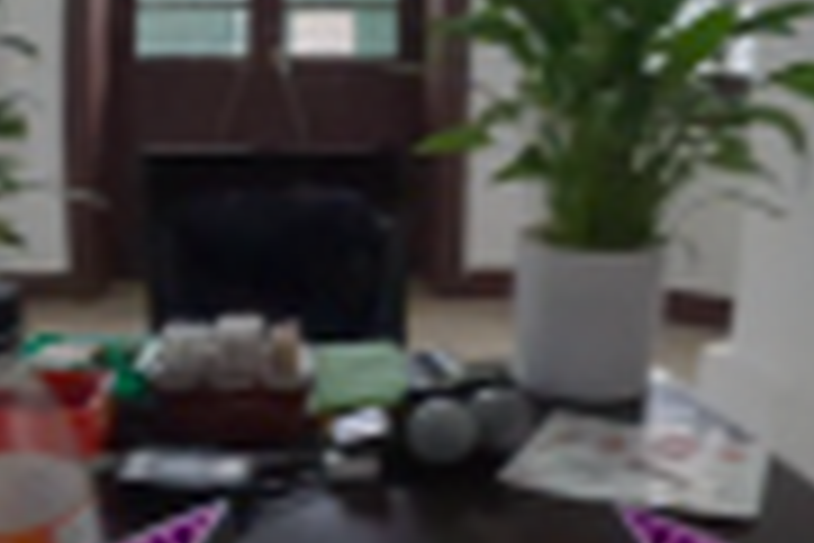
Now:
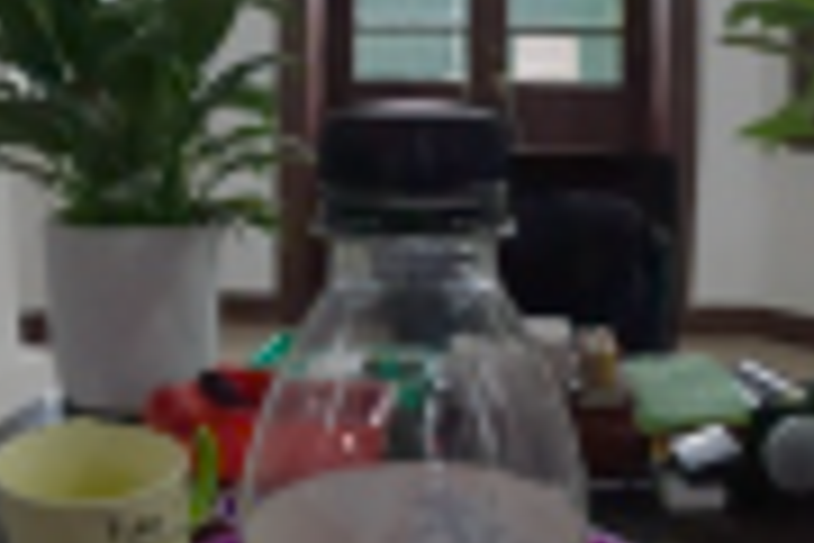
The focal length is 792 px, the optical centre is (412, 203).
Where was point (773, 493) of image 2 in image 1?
[418, 465]
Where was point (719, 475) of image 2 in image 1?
[372, 449]
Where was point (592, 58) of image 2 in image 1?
[368, 31]
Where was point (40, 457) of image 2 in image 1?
out of view
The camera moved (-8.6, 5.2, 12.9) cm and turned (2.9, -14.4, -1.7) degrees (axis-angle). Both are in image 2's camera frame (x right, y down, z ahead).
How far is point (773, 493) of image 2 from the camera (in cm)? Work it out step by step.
Match in image 1: (418, 465)
Lens distortion: too large to triangulate
Depth ≈ 47.6 cm
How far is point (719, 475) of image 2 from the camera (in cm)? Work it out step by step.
Match in image 1: (372, 449)
Lens distortion: too large to triangulate
Depth ≈ 47.1 cm
